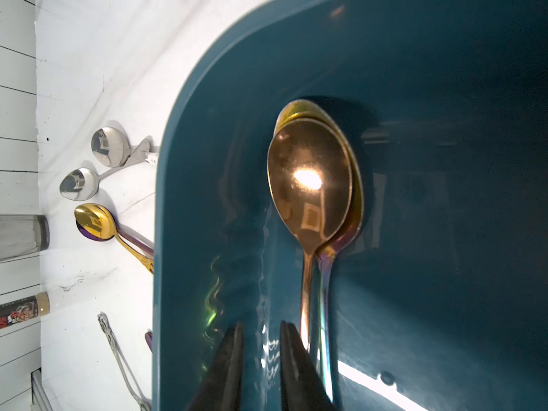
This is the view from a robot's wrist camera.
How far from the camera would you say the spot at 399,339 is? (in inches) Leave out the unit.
4.1
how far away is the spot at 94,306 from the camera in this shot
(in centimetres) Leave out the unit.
28.4
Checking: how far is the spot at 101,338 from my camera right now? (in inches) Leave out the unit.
10.9
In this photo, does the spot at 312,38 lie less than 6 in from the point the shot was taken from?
yes
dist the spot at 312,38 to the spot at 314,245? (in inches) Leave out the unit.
3.0
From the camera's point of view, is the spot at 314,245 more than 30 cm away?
no
